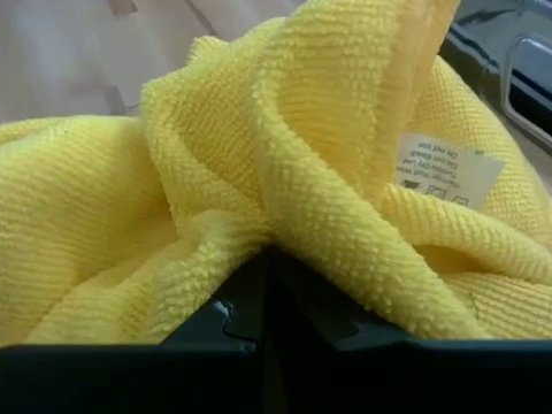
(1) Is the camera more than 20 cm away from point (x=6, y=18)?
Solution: yes
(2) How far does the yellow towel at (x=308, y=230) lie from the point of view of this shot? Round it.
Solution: 9 cm
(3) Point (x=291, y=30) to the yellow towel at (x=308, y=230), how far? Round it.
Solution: 5 cm
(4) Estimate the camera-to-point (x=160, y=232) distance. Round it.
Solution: 11 cm
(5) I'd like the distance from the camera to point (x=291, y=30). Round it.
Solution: 9 cm
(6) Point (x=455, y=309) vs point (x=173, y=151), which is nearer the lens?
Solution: point (x=455, y=309)
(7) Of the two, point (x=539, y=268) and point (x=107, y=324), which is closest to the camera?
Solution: point (x=107, y=324)
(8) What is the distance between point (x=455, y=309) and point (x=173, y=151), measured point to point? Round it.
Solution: 8 cm
